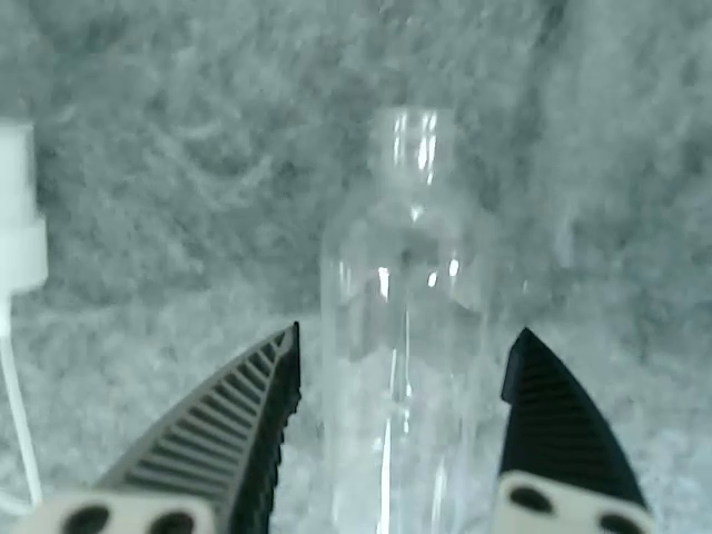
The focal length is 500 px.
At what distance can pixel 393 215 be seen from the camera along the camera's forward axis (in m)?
0.124

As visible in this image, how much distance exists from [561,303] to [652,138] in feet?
0.155

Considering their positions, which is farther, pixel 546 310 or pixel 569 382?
pixel 546 310

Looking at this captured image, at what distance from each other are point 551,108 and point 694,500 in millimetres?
158

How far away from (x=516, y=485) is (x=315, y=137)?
79 mm

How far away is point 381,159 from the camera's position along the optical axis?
118mm

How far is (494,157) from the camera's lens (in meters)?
0.120

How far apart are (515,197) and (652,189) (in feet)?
0.116

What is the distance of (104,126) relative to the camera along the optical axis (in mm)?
108

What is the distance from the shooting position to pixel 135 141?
0.360ft

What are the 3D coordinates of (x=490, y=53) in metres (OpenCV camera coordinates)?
(0.031, -0.045, 0.110)

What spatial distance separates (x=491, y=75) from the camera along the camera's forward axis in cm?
11.2

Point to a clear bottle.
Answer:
[406,289]

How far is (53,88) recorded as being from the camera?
0.338 feet

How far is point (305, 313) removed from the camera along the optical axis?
0.440 ft

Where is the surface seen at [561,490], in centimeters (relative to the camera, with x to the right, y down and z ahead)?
(3.2, 3.3, 7.5)

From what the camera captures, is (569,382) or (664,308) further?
(664,308)
